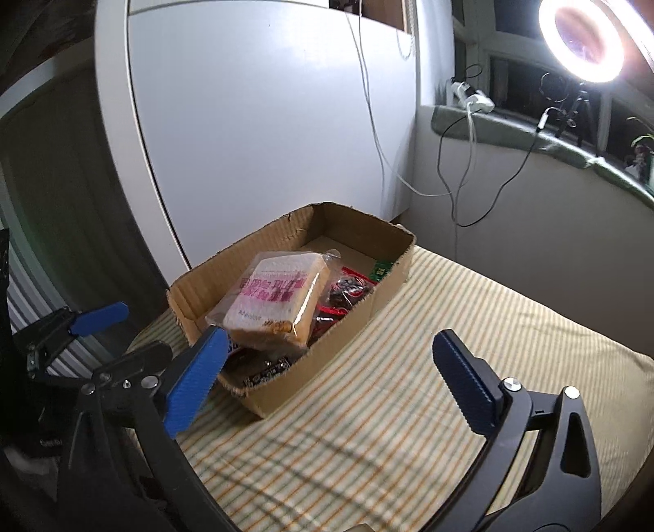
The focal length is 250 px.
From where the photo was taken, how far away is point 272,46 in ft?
0.81

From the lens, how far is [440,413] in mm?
181

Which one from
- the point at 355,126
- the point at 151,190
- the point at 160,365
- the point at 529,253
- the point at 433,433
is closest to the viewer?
the point at 160,365

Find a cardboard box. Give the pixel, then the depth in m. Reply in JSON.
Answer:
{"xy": [241, 254], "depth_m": 0.308}

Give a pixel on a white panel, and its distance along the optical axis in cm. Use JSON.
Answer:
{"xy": [266, 122], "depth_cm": 30.7}

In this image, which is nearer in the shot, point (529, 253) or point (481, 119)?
point (481, 119)

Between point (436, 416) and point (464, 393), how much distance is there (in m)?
0.15

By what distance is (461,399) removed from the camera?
0.240ft

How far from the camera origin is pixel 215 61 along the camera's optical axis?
0.21 m

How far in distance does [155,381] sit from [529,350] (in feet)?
1.09

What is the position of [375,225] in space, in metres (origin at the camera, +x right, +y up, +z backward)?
(0.063, 0.044, -0.328)

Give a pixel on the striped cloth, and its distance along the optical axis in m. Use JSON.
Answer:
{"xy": [408, 409], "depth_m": 0.190}

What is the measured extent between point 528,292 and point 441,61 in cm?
72.6

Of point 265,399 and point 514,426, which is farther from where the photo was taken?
point 265,399

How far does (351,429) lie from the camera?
179 millimetres

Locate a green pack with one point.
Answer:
(381, 269)

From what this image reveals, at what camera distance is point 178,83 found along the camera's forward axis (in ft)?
0.64

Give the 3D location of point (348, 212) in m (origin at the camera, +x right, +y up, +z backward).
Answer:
(0.029, 0.065, -0.352)

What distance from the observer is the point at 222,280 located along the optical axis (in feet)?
0.97

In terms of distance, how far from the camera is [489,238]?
0.58m

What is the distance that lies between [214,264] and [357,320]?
0.18 m
